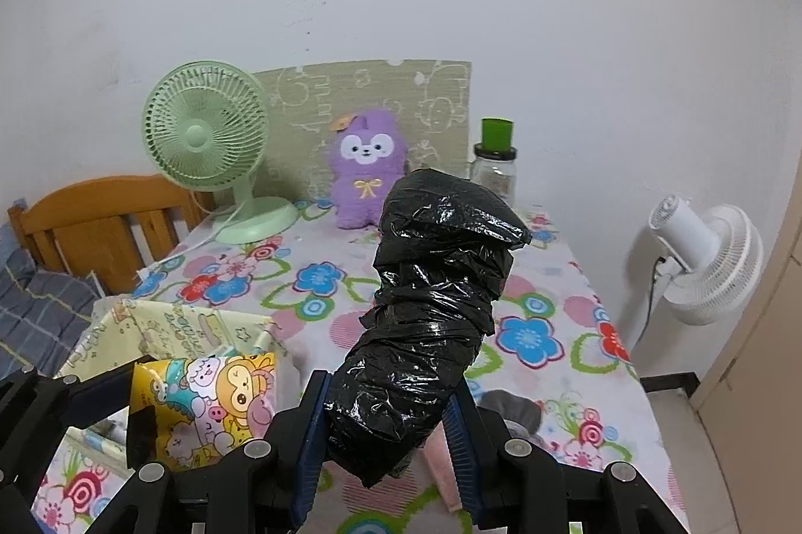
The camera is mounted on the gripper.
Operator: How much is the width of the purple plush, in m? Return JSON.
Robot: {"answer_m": 0.125}
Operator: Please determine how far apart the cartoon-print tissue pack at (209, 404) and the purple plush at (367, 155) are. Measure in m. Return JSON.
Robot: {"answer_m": 0.532}
